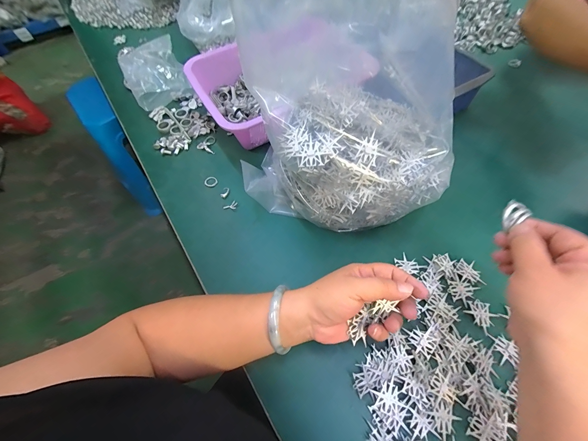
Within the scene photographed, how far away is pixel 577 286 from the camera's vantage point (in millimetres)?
182

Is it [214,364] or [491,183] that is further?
[491,183]

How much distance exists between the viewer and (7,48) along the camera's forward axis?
1.71 metres

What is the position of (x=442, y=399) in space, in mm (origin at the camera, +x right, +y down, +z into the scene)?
(157, 189, 278)

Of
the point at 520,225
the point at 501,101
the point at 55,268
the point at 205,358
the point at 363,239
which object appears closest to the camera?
the point at 520,225

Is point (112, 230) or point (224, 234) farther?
point (112, 230)

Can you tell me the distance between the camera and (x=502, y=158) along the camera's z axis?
1.478ft

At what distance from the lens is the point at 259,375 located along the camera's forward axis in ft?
0.97

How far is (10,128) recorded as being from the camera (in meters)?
1.41

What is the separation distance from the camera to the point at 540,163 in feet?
1.45

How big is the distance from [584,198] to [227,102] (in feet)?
1.98

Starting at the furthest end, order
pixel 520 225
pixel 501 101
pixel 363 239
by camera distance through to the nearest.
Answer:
pixel 501 101 → pixel 363 239 → pixel 520 225

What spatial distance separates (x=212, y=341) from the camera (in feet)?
0.86

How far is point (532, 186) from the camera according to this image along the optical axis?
1.367ft

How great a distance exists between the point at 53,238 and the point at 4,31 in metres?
1.49

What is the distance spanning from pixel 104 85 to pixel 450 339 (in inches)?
30.50

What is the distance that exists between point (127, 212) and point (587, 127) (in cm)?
151.1

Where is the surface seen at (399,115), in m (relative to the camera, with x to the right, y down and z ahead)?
(0.144, -0.144, 0.359)

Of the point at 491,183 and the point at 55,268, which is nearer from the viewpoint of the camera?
the point at 491,183

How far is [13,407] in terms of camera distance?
0.513 ft

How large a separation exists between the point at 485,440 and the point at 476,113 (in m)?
0.51

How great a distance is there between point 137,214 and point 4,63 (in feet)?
5.20

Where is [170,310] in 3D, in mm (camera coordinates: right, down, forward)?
(-137, 99, 290)
